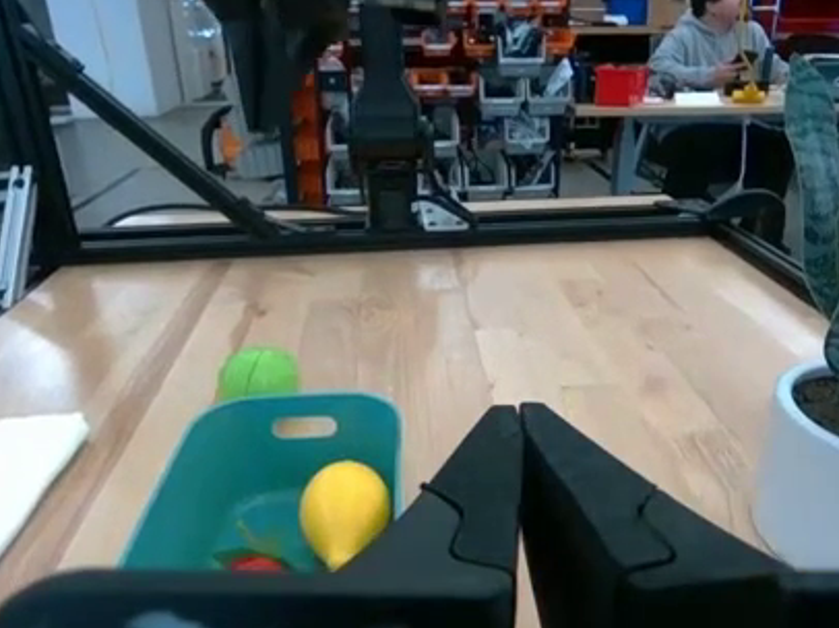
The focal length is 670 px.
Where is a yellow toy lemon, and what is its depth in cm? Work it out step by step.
Pixel: (348, 496)
Endpoints: (306, 539), (379, 478)
Span in pixels = sqrt((379 - 306)^2 + (539 - 478)^2) = 95 px
Real span ≈ 4.4 cm
Distance from the camera = focal length * real span / span in pixels = 670 * 4.4 / 95 = 31.0 cm
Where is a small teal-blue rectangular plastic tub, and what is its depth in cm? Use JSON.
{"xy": [224, 509], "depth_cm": 34.3}
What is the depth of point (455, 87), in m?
2.521
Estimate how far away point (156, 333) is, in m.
0.571
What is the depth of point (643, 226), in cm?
79.7
